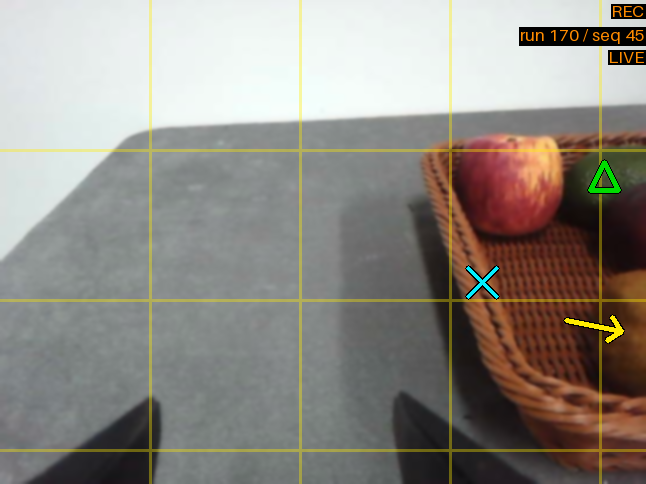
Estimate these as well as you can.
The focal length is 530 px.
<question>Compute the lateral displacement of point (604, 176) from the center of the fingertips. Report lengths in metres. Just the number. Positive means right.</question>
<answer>+0.220</answer>
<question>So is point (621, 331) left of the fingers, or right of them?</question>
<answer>right</answer>
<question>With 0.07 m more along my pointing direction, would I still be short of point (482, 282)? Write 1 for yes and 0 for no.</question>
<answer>1</answer>
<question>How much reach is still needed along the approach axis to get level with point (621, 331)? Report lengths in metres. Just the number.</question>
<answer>0.118</answer>
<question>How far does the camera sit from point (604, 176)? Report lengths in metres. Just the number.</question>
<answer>0.364</answer>
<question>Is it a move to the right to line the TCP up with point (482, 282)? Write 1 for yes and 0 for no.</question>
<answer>1</answer>
